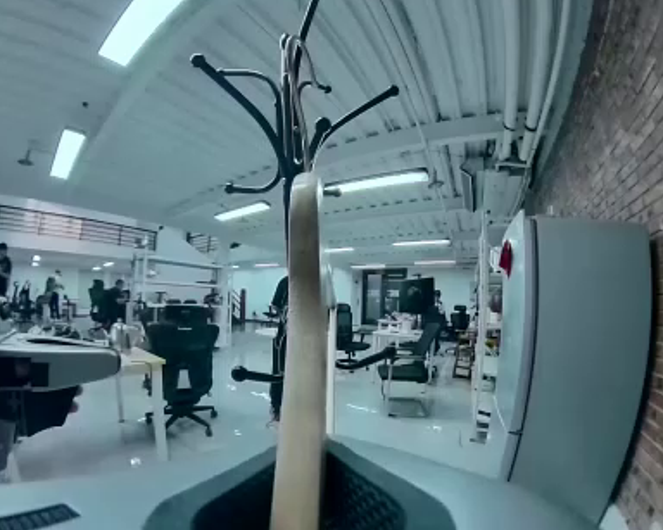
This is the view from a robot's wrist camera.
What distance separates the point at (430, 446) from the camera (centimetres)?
190.0 cm from the camera.
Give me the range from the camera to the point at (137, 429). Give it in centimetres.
Looks like 169.8 cm.
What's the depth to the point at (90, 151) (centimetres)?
The depth is 206.3 cm.
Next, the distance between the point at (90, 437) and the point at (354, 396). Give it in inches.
Straight line: 115.9 in.
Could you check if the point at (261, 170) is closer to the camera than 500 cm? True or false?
True.
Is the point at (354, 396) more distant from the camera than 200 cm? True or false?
True.
